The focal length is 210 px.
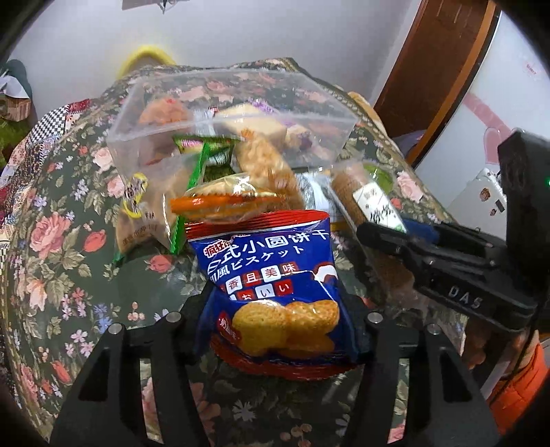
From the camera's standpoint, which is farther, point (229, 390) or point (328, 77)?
point (328, 77)

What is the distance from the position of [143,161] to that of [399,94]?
2.217 m

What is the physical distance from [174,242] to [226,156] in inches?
3.02

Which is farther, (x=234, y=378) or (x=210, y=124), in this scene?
(x=210, y=124)

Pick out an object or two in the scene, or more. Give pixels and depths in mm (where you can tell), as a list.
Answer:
- flowered counter [69,240]
- clear box [234,112]
- blue biscuit bag [275,289]: 87 mm

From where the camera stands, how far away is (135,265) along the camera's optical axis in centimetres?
13.8

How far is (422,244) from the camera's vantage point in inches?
4.11

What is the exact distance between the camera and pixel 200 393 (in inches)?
3.53

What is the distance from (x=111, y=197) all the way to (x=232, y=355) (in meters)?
0.201

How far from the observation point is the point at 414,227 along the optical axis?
152 mm

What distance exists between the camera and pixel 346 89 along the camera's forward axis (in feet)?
5.482

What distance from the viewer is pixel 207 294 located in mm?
89

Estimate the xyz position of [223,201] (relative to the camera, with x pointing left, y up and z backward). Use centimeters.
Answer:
(2.3, 0.9, -9.1)

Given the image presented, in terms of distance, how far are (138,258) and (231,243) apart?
0.316ft

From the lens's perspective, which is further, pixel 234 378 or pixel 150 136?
pixel 150 136

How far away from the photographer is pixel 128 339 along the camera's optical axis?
2.26 inches

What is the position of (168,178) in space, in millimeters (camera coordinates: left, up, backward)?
(73, 29, -130)

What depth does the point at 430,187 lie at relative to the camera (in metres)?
1.038
